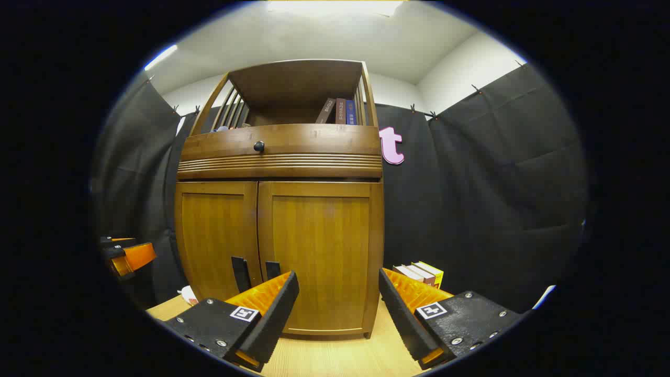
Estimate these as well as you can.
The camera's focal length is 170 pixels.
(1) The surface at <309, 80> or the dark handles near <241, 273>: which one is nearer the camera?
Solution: the dark handles near <241, 273>
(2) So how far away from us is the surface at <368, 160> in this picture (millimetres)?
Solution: about 401 mm
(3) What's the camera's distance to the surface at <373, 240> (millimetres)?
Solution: about 365 mm
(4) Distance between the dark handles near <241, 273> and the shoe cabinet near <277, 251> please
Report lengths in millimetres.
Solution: about 116 mm
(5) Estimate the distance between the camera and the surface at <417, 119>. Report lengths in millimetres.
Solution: about 1126 mm
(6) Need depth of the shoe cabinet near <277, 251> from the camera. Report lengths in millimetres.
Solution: about 354 mm
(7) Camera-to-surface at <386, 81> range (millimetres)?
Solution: about 1705 mm
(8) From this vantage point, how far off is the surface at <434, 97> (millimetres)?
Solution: about 1486 mm
